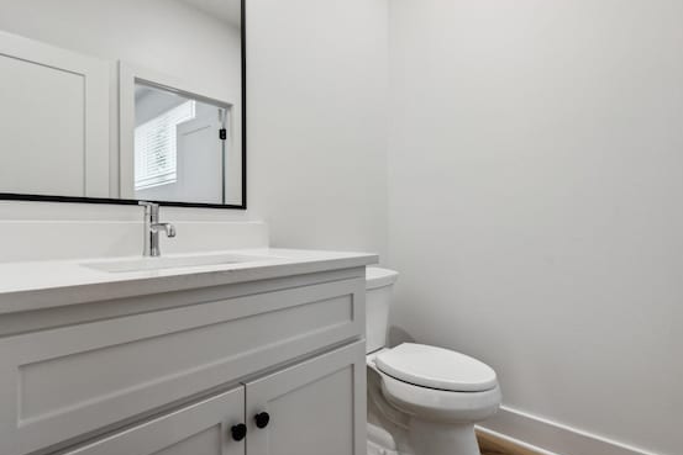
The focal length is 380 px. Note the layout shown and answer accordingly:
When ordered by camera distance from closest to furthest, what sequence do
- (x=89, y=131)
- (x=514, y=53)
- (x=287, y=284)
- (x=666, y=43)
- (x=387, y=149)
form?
(x=287, y=284) < (x=89, y=131) < (x=666, y=43) < (x=514, y=53) < (x=387, y=149)

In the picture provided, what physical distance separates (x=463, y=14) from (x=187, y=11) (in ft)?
3.99

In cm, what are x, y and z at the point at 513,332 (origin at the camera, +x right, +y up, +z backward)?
(73, -45, -160)

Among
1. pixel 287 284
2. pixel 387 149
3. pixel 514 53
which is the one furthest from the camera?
pixel 387 149

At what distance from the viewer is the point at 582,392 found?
1440 millimetres

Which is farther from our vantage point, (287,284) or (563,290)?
(563,290)

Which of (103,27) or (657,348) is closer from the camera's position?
(103,27)

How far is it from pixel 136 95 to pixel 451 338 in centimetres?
159

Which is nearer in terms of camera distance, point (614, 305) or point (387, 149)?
point (614, 305)

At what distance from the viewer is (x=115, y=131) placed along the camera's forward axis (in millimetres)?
1066

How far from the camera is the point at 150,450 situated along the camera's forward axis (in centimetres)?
60

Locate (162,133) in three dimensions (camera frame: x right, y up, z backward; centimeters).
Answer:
(-56, 29, -117)

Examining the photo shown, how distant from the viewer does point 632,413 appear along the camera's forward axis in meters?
1.34

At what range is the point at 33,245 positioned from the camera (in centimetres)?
90

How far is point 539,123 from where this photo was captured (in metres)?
1.55

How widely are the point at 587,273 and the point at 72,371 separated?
1.60 metres

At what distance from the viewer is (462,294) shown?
1.74m

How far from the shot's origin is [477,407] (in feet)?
3.81

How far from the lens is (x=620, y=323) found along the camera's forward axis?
137 cm

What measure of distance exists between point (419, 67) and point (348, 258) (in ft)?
4.39

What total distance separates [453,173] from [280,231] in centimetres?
87

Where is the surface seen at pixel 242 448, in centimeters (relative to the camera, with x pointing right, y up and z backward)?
(-19, -43, -73)

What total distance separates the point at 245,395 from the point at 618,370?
1361 millimetres
